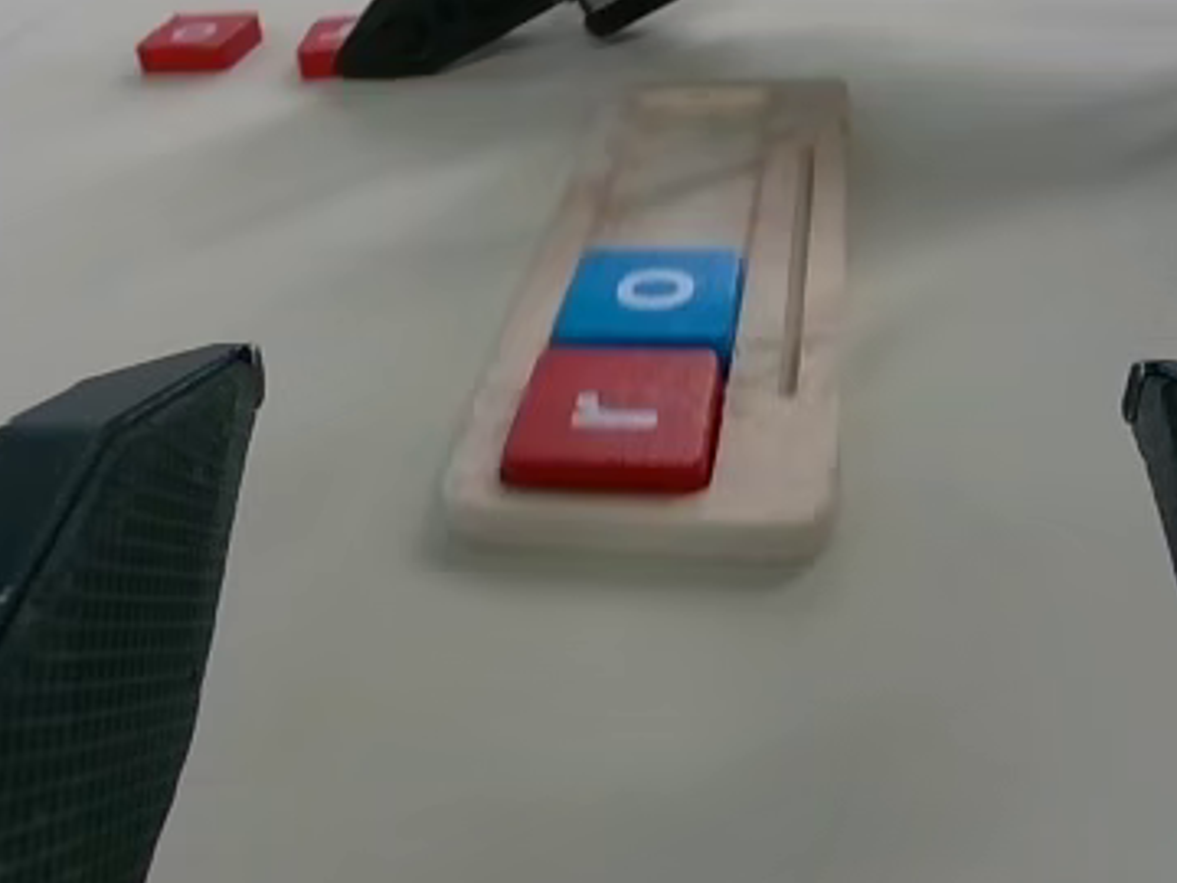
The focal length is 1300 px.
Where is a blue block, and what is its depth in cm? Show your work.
Location: (629, 295)
Endpoints: (571, 290), (737, 307)
Size in pixels = sqrt((737 - 571)^2 + (307 - 290)^2) = 167 px
True size ≈ 3.1 cm
Depth = focal length * true size / size in pixels = 1300 * 3.1 / 167 = 24.1 cm
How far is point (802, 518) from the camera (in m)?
0.20
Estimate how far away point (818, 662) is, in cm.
18.3
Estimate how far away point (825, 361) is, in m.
0.23
